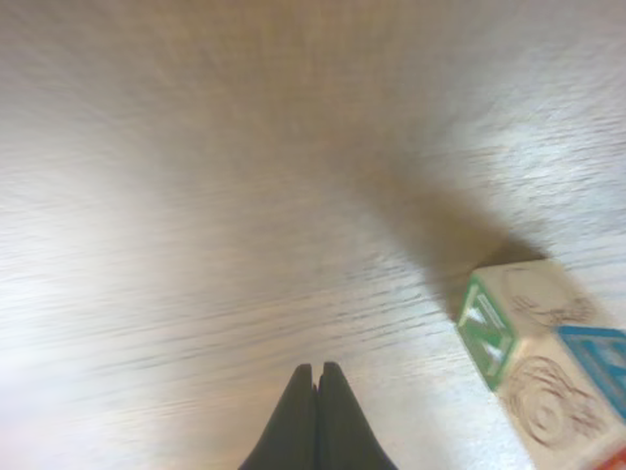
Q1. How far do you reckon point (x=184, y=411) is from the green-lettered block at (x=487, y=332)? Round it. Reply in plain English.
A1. Going straight from point (x=184, y=411) to the green-lettered block at (x=487, y=332) covers 0.11 m.

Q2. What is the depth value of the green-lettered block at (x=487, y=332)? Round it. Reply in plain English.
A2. The distance from the camera to the green-lettered block at (x=487, y=332) is 0.13 m.

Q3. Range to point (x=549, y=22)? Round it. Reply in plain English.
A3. The camera sees point (x=549, y=22) at a depth of 0.09 m.

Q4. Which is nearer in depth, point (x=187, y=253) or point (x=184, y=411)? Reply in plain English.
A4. Depth-wise, of point (x=187, y=253) and point (x=184, y=411), the nearer is point (x=187, y=253).

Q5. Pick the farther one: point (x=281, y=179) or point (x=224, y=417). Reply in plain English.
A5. Looking at point (x=281, y=179) and point (x=224, y=417), the one further back is point (x=224, y=417).

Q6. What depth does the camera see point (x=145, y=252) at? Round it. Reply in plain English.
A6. The camera is separated from point (x=145, y=252) by 0.11 m.

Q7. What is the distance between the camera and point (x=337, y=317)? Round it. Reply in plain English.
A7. The distance between the lens and point (x=337, y=317) is 0.14 m.

